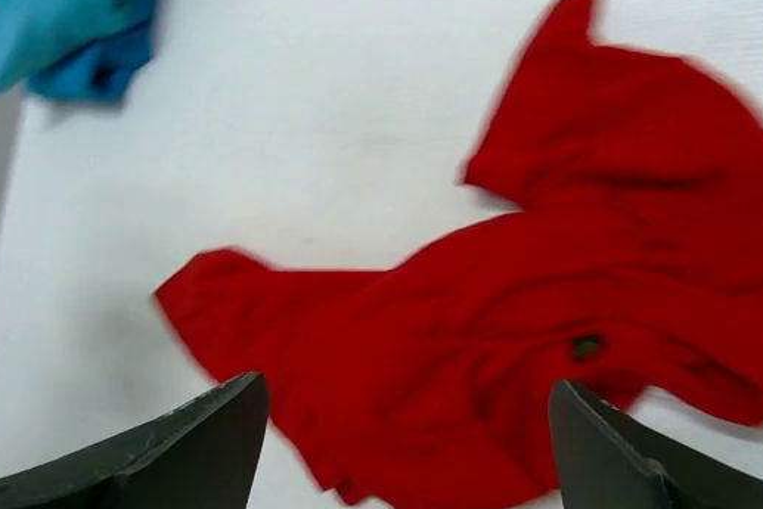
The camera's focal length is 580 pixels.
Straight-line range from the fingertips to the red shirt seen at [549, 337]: 17.6 centimetres.
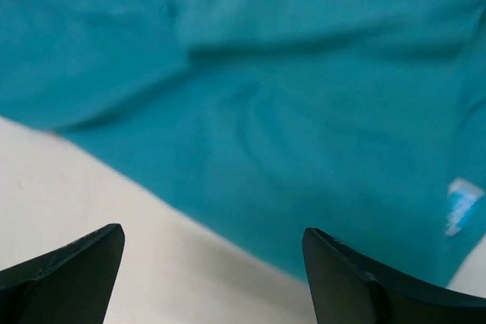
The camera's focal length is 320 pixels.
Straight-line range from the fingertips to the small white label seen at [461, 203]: 13.6 centimetres.
